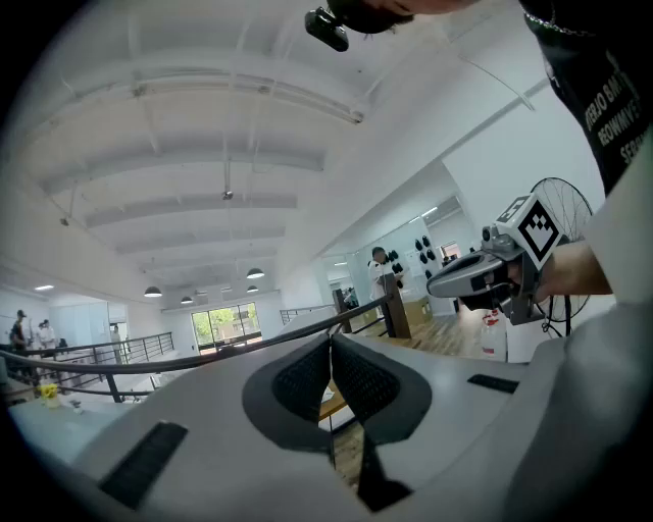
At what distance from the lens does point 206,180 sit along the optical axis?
2.27 metres

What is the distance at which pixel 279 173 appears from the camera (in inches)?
108.65

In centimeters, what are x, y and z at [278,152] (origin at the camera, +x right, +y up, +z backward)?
(-85.6, 184.3, -225.3)

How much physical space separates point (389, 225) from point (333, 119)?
101.37 inches

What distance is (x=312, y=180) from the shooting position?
10.205 ft

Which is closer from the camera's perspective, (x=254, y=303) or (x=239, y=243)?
(x=239, y=243)

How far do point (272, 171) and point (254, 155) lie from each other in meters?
0.75

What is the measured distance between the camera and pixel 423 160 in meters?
1.27

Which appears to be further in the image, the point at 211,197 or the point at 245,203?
the point at 245,203

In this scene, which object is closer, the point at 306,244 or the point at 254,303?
the point at 306,244

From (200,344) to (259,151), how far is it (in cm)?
722.9

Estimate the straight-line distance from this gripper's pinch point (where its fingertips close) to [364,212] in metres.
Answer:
2.17

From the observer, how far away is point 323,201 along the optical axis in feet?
9.46

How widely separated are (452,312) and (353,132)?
3998mm

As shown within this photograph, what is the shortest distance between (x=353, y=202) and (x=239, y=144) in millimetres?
2022

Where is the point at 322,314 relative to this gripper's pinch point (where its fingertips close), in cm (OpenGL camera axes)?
(-10.9, -101.8, -279.6)

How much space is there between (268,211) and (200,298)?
4.70m

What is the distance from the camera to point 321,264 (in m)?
4.29

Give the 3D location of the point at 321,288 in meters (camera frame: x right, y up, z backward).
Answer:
(-0.166, -0.758, -4.077)

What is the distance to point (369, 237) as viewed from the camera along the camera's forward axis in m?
4.14

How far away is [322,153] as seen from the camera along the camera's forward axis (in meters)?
2.54

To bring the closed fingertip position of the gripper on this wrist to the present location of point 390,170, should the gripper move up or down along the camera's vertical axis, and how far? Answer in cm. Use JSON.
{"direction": "up", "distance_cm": 113.2}

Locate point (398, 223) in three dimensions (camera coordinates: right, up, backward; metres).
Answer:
(1.696, 0.873, -3.477)

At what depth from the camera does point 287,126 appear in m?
1.83

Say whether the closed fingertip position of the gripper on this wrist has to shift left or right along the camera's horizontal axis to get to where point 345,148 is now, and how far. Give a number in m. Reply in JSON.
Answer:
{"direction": "right", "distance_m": 0.272}

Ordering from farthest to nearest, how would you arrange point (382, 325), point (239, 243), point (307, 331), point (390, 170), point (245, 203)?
1. point (239, 243)
2. point (382, 325)
3. point (245, 203)
4. point (390, 170)
5. point (307, 331)

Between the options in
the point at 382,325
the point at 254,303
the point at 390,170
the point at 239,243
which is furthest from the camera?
the point at 254,303
